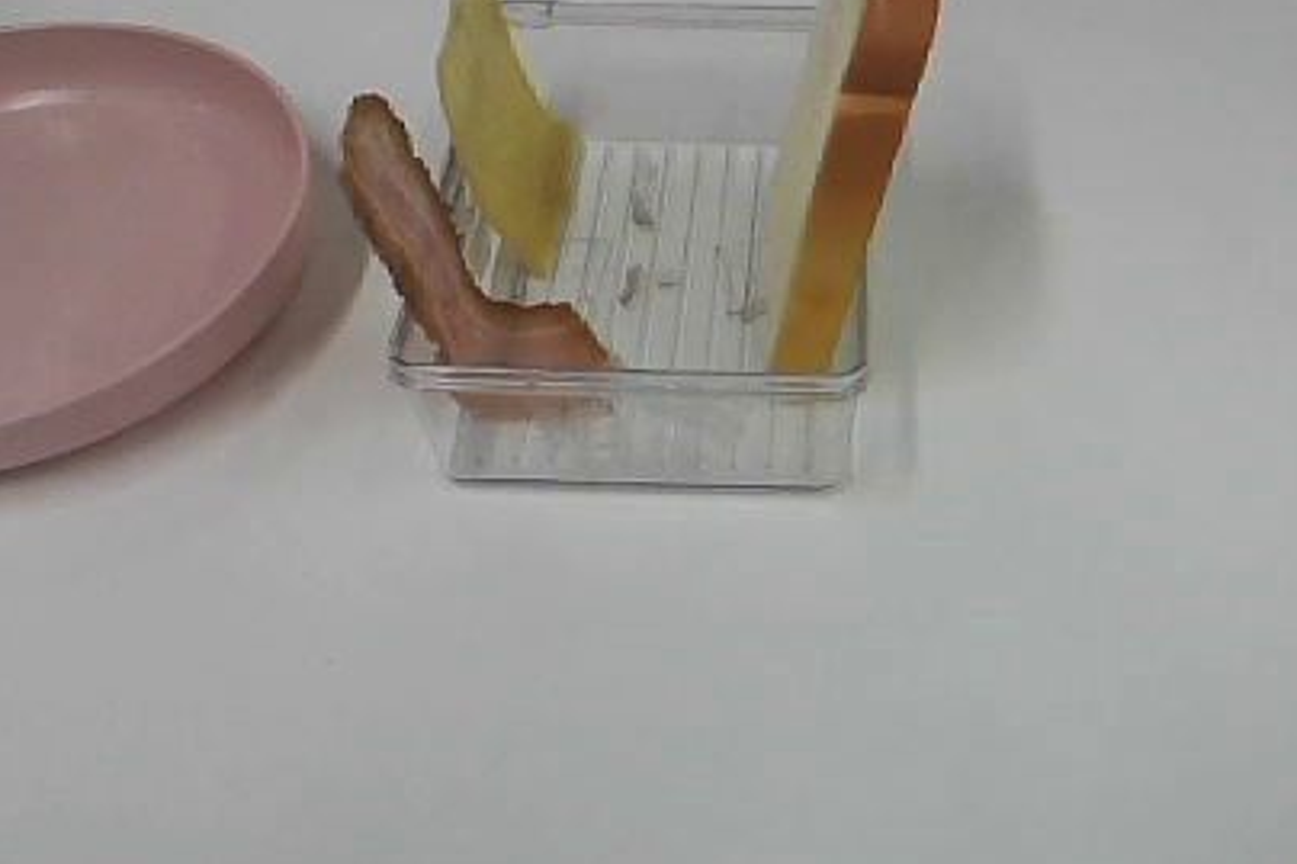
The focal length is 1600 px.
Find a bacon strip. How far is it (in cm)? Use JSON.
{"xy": [476, 329], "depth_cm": 45.5}
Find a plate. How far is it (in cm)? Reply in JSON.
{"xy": [49, 223], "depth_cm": 54.3}
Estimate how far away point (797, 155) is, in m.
0.487
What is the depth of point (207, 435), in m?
0.488
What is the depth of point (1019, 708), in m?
0.424
